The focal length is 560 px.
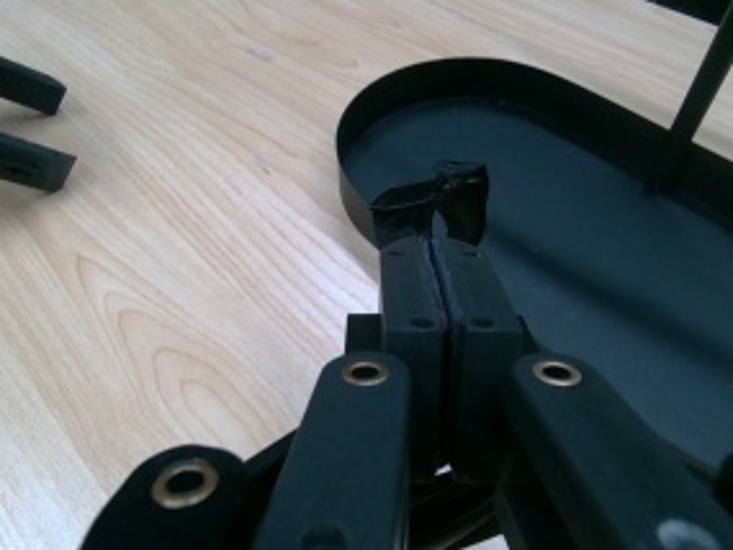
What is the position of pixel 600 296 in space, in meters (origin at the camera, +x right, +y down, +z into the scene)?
(0.110, 0.010, 0.258)

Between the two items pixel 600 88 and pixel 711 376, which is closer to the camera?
pixel 711 376

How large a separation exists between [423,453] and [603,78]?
0.370 metres

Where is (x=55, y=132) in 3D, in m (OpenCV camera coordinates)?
(-0.193, -0.089, 0.349)

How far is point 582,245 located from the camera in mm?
278

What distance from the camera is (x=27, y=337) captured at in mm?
255

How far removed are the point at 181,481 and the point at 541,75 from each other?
12.78 inches

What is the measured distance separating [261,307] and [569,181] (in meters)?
0.181

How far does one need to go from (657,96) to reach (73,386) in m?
0.379

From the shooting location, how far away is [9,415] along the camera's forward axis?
232 millimetres

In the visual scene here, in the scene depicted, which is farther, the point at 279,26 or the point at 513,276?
the point at 279,26

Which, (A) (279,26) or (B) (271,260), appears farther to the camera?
(A) (279,26)

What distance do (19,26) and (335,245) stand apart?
345mm

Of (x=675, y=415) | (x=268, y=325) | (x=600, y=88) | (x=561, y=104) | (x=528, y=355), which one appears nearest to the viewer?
(x=528, y=355)

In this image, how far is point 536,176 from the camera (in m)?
0.311

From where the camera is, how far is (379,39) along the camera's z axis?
41.3cm

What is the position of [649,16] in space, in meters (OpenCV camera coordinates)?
(0.224, -0.204, 0.429)

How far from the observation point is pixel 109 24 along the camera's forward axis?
43.5cm

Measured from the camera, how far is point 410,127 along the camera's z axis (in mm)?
340

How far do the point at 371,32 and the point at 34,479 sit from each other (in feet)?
1.171

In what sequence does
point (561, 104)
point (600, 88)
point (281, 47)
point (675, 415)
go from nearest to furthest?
point (675, 415) < point (561, 104) < point (600, 88) < point (281, 47)

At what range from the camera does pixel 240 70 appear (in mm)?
390

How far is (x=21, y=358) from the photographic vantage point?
248 millimetres
